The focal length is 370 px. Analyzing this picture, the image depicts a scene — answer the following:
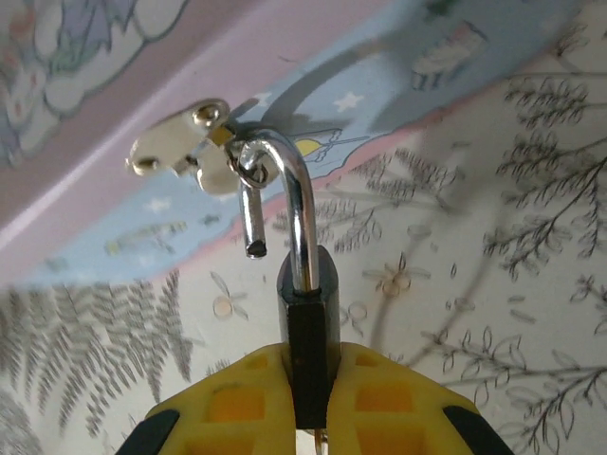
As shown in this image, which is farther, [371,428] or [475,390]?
[475,390]

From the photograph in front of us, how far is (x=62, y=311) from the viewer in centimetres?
18.0

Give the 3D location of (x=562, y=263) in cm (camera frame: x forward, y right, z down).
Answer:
(9.2, 6.5, 0.9)

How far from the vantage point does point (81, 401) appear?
16.9 centimetres

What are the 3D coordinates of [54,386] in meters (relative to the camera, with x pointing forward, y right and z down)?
(0.178, -0.122, 0.077)

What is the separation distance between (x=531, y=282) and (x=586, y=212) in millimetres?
21

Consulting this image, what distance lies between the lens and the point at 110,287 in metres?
0.166

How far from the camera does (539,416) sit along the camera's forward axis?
92 millimetres

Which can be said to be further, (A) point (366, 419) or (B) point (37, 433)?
(B) point (37, 433)

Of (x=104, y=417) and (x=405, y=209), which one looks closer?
(x=405, y=209)

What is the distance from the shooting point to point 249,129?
0.079 m

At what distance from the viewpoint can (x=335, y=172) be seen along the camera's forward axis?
0.119 m

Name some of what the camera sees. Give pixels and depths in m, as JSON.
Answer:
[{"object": "padlock", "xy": [305, 308], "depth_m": 0.074}]

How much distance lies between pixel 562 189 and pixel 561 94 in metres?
0.025

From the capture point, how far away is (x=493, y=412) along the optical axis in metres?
0.096

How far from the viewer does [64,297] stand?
180 millimetres

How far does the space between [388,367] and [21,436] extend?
209 millimetres

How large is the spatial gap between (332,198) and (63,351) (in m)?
0.154
